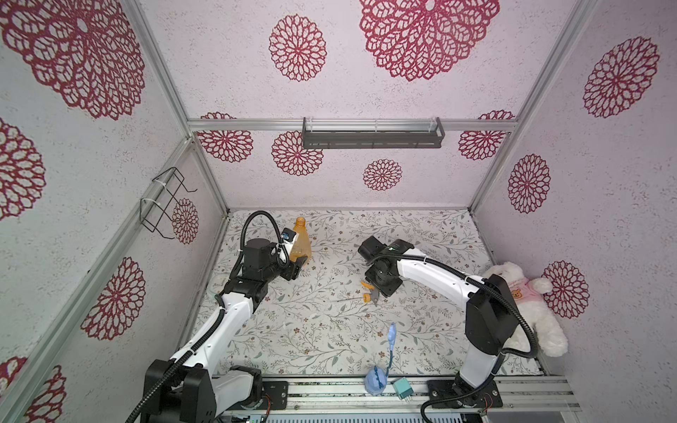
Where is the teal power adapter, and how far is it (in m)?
(404, 391), 0.743 m
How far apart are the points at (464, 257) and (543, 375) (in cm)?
44.6
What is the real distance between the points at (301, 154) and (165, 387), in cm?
86.4
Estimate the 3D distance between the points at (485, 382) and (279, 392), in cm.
54.4
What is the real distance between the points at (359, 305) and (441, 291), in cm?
43.3
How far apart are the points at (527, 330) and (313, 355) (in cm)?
61.0
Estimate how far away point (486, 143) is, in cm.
103.3
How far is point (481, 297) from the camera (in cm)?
47.1
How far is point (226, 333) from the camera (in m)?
0.500
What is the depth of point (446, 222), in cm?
119.2
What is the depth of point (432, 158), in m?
1.087
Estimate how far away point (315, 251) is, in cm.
109.0
